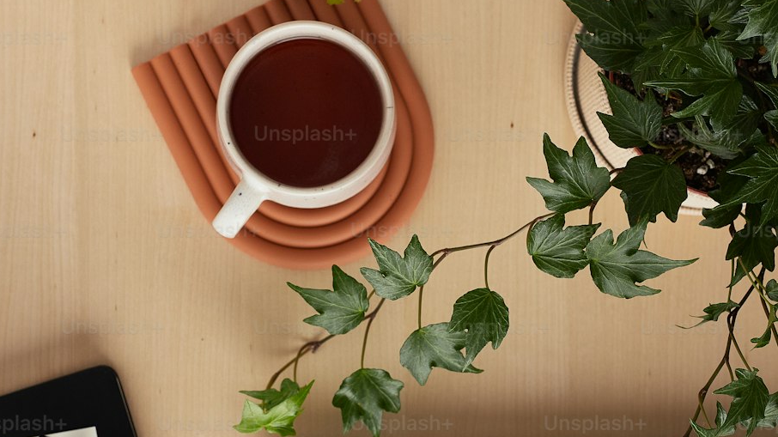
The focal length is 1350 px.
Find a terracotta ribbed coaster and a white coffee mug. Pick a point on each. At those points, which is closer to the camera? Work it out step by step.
Terracotta ribbed coaster: pixel (209, 168), depth ≈ 73.9 cm
White coffee mug: pixel (288, 191), depth ≈ 66.3 cm
Compare the depths: 66.3 < 73.9
Closer: white coffee mug
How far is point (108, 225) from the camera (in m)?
0.76
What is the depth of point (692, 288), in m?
0.75
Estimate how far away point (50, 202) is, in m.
0.76
